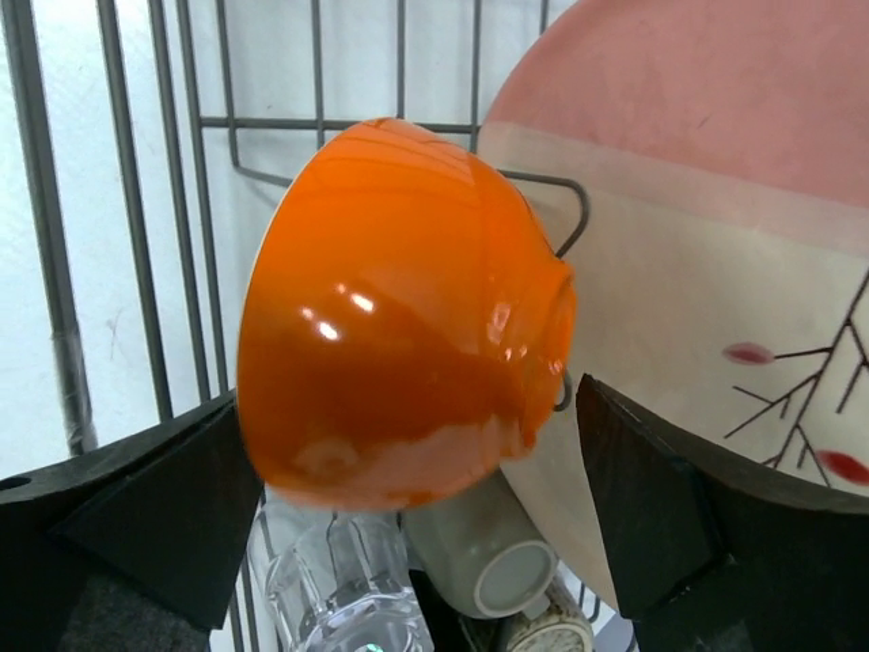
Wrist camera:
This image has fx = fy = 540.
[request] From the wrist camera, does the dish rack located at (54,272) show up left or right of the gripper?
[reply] From what I can see, left.
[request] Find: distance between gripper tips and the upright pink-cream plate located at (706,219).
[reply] Close to 9.0 cm.
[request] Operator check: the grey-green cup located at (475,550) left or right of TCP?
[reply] The answer is right.
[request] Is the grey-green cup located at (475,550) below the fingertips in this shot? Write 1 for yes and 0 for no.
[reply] 1.
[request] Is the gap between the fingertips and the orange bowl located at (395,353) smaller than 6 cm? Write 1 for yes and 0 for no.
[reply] 1
